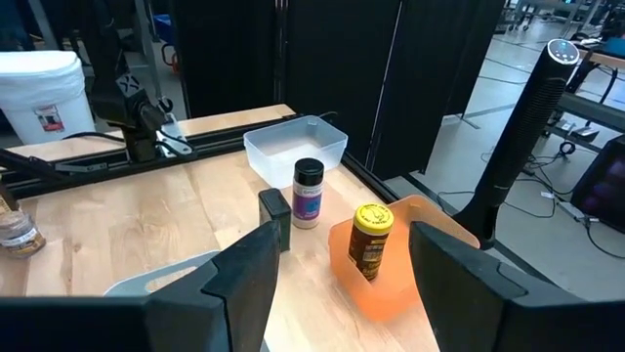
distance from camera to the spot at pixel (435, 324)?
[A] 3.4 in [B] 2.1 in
[A]
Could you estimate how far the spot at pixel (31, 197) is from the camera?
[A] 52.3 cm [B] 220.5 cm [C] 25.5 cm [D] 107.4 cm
[A]
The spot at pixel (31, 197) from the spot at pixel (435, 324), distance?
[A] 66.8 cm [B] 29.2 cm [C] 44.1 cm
[A]
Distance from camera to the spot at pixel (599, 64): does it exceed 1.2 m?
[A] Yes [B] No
[A]
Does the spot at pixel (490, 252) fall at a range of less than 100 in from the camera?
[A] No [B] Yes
[B]
